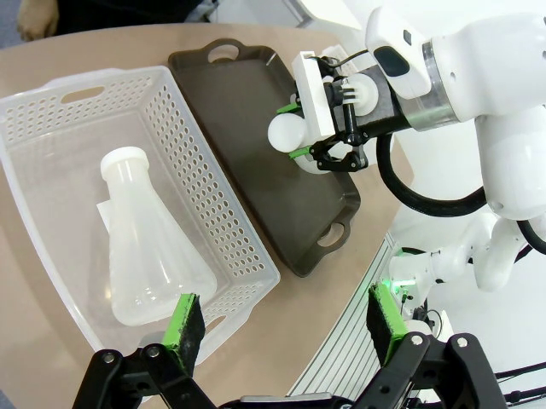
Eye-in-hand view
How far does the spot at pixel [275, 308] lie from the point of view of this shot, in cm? It's roughly 42.9 cm from the lens.
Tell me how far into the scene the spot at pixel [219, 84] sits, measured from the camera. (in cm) Roughly 48.1 cm.
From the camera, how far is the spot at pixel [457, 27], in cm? The camera is 109.6 cm from the spot at pixel [457, 27].
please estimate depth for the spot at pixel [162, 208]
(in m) 0.296 m from the camera.
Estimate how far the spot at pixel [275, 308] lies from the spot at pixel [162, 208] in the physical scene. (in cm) It comes to 22.8 cm.
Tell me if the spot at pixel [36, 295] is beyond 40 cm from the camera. no
